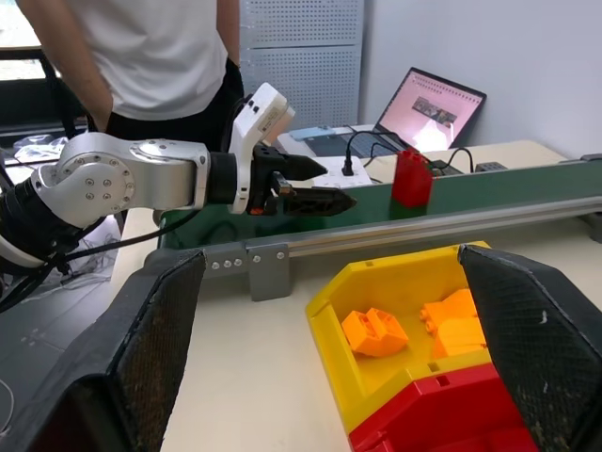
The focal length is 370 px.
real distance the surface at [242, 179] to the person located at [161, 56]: 60.5 centimeters
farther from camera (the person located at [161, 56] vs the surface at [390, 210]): the person located at [161, 56]
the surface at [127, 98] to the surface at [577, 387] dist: 89.8 centimeters
